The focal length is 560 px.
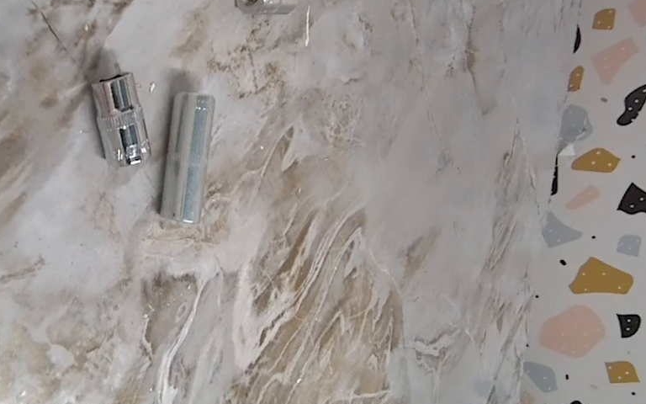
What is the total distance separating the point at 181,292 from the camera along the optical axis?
0.786 feet

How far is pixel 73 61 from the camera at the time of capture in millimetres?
182

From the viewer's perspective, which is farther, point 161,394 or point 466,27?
point 466,27

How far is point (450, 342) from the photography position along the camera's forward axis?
520 mm

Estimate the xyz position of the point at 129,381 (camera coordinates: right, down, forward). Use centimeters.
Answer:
(-7.8, 6.9, 21.7)

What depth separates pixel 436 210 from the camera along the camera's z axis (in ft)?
1.527

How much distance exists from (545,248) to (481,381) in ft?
0.710

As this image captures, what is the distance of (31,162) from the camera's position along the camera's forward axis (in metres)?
0.170

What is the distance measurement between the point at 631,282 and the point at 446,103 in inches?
15.28

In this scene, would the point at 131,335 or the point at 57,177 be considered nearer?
the point at 57,177

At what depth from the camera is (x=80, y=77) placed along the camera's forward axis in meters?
0.185

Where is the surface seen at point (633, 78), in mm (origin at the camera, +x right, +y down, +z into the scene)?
(298, -116, 740)

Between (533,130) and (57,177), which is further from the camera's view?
(533,130)

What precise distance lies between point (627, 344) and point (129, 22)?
684 mm

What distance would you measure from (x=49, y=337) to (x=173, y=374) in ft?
0.230

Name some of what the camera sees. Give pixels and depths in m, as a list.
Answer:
- ribbed socket (120, 120): 0.187 m
- long slim socket (187, 156): 0.217 m

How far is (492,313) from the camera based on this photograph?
60.7cm

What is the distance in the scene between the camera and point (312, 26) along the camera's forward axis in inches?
11.94
